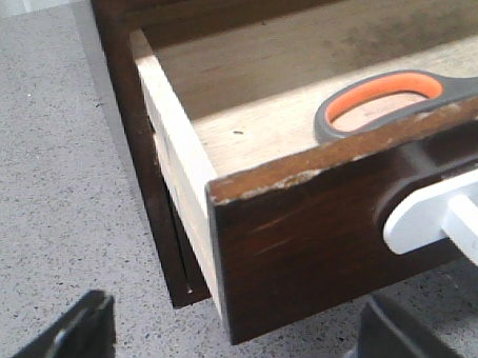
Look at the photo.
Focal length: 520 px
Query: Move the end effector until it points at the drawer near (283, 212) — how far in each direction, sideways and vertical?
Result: Right by 1.4 centimeters / up by 1.3 centimeters
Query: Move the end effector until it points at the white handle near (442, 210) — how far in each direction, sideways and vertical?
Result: Right by 6.7 centimeters / up by 0.5 centimeters
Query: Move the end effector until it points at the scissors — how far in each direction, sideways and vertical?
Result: Right by 10.9 centimeters / up by 2.1 centimeters
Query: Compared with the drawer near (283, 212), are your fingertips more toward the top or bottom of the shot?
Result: Bottom
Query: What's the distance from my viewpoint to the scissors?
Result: About 27.1 centimeters
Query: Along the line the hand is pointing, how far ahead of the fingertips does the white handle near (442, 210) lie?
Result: About 5.4 centimeters
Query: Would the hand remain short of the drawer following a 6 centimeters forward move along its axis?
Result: Nope
